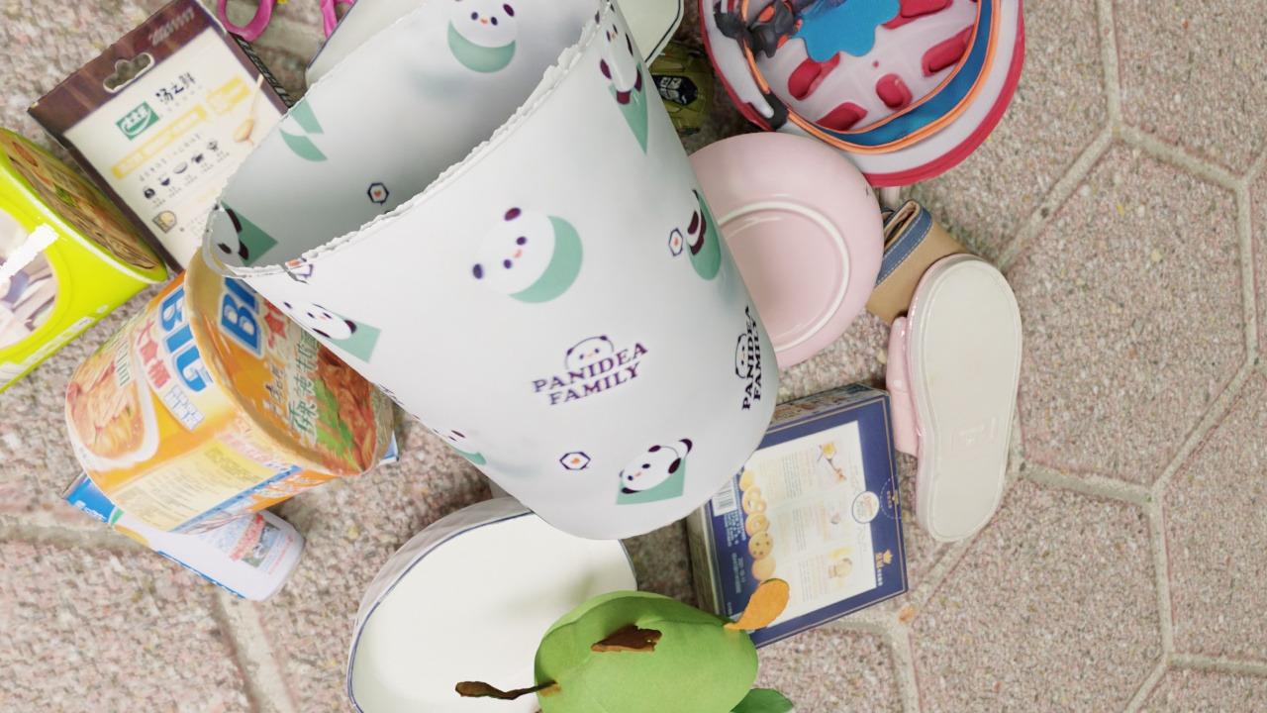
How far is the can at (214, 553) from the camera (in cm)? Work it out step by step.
Opposite edges: (81, 472), (286, 582)
Physical size ~ 14.3 cm
Size in the image = sqrt((286 - 81)**2 + (582 - 472)**2) = 233 px
Focal length ~ 910 px
Depth = focal length * physical size / size in the image = 910 * 14.3 / 233 = 55.8 cm
